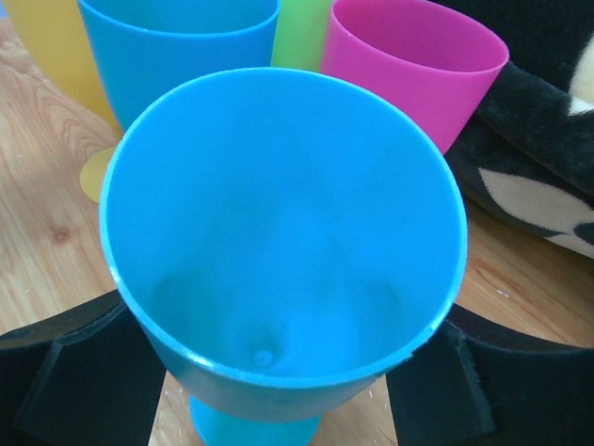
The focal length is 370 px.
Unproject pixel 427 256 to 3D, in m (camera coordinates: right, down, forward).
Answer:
(0.032, 0.008, 0.090)

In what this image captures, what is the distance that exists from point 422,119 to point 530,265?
0.23 metres

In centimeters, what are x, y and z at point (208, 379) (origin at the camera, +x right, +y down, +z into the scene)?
(-1.5, 2.7, 6.4)

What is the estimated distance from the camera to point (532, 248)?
326mm

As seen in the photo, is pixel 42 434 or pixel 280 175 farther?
pixel 280 175

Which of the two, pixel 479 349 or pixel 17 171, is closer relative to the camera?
pixel 479 349

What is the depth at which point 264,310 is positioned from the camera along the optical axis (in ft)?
0.54

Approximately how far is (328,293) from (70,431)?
9.3cm

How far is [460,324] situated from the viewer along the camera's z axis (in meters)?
0.08

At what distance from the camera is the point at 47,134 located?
1.024 ft

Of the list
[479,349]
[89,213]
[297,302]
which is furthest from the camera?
[89,213]

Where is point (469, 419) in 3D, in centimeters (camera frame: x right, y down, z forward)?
(3.3, 3.7, 6.9)

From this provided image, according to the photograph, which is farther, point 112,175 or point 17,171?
point 17,171

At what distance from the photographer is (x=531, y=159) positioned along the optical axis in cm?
24.0

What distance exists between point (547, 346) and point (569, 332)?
0.882 ft

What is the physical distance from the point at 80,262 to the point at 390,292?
21.7 centimetres

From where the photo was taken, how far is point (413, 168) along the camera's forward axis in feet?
0.31

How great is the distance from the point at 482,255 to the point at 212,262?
0.26 metres

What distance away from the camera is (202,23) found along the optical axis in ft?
0.62

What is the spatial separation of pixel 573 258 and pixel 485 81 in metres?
0.26

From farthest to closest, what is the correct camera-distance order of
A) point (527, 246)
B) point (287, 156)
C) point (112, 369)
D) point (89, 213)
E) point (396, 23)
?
point (527, 246) → point (89, 213) → point (396, 23) → point (287, 156) → point (112, 369)

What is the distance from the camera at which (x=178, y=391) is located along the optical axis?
0.661ft

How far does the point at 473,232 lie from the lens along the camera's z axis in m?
0.33
